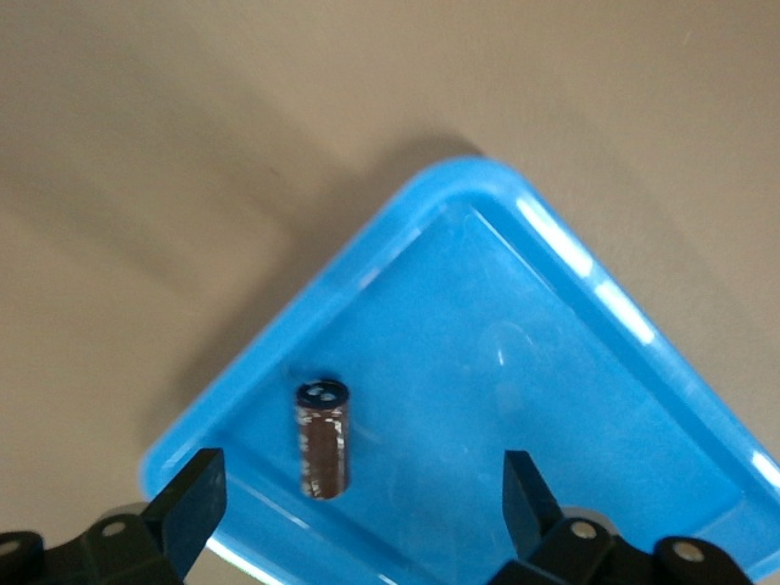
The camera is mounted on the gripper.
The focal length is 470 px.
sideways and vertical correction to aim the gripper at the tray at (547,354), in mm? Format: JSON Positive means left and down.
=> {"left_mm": -95, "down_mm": -23}
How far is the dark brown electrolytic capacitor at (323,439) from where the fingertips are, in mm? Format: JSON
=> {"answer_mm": 88}
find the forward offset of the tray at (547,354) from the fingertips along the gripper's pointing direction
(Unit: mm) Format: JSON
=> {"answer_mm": 98}
